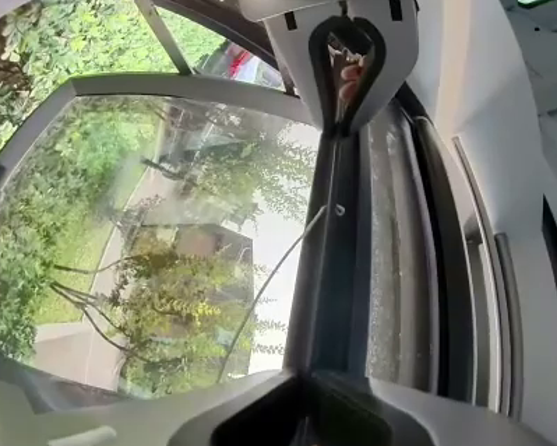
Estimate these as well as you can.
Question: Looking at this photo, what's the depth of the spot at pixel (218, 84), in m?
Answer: 0.411

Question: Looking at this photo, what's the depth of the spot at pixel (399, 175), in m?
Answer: 0.339

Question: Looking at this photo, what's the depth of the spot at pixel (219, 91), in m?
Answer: 0.418

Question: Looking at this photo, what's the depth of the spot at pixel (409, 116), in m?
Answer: 0.387

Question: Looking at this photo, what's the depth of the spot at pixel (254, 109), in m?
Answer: 0.431

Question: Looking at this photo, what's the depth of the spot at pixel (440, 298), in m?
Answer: 0.200

